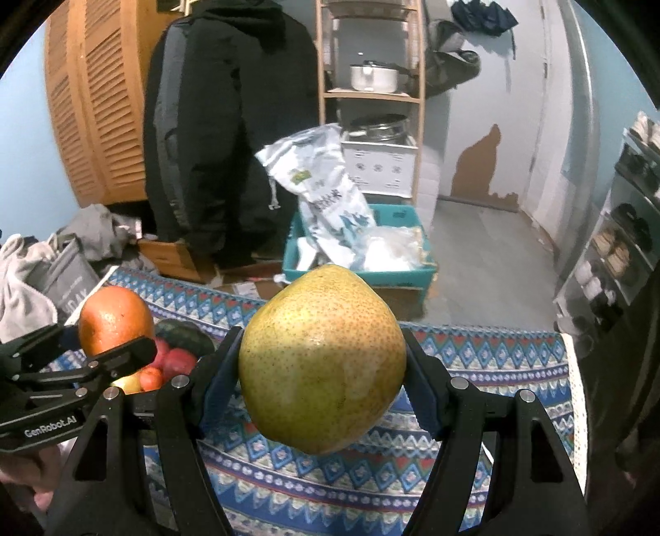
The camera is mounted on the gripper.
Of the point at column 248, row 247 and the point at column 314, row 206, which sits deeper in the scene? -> The point at column 248, row 247.
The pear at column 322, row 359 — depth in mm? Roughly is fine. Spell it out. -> Seventy-six millimetres.
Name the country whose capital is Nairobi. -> Kenya
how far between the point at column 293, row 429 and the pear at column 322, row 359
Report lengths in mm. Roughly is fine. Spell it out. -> Twenty-seven millimetres.
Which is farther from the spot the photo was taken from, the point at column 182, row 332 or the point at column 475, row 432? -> The point at column 182, row 332.
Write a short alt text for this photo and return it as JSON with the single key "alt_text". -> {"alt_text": "A gripper holds a yellow-green pear above a patterned blue cloth, with other fruit to the left and a shelf, hanging jackets and a shoe rack behind."}
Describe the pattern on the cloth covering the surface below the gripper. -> It has rows of geometric shapes, including diamonds, in blue, white and reddish tones.
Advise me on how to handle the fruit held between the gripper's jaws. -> Hold the pear with gentle, even pressure and set it down softly so that its skin doesn't bruise.
